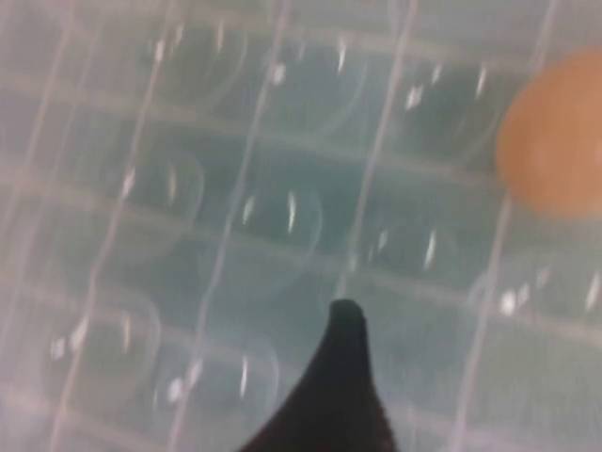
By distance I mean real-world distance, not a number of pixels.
Next, the distance between the spot at pixel (23, 59) and the spot at pixel (79, 288). Reply in plain English.
Answer:
A straight line from the spot at pixel (23, 59) to the spot at pixel (79, 288) would be 103 millimeters long.
Depth-wise, how much farther is the spot at pixel (23, 59) than the spot at pixel (595, 239)? Reply in plain English.
Answer:
The difference in camera distance, the spot at pixel (23, 59) minus the spot at pixel (595, 239), is 65 millimeters.
For this image, determine the depth of the spot at pixel (61, 406). Reply in plain English.
Answer:
The z-distance from the camera to the spot at pixel (61, 406) is 226 millimeters.
Checking: how far is the spot at pixel (79, 288) from my camera right now? Reply in plain English.
Answer:
The camera sees the spot at pixel (79, 288) at a depth of 230 millimeters.
Range to the spot at pixel (145, 435)? Reply in plain English.
Answer:
The z-distance from the camera to the spot at pixel (145, 435) is 215 millimeters.
What depth does the camera see the spot at pixel (102, 333) at? Reply in plain English.
Answer:
Seen from the camera, the spot at pixel (102, 333) lies at a depth of 225 millimeters.
